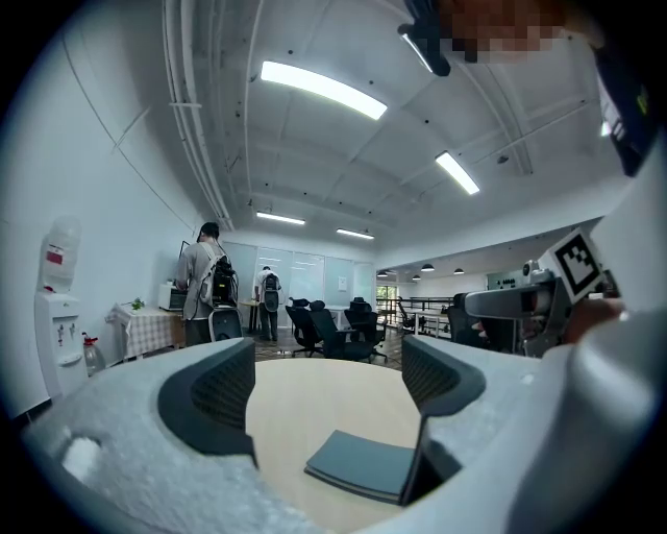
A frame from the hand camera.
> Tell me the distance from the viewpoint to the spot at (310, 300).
476.6 centimeters
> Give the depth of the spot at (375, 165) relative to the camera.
290.7 centimeters
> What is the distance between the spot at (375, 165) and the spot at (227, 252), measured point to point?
437.7 centimeters
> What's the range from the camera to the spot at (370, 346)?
189.1 centimeters
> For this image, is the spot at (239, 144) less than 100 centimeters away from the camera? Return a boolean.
false
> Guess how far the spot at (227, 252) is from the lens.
397.9 centimeters
